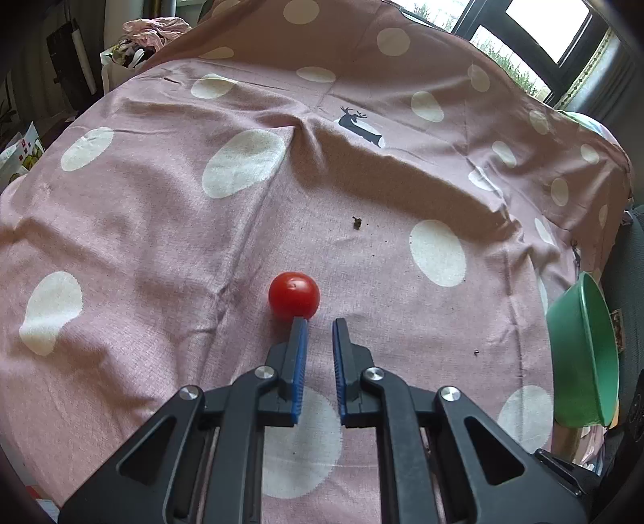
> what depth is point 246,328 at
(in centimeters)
The distance between the lens and point 246,328 is 12.8 centimeters.
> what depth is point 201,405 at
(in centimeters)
The distance between the lens and point 201,405 is 6.3 centimeters.
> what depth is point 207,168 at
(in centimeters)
The distance between the lens and point 207,168 is 16.7 centimeters.
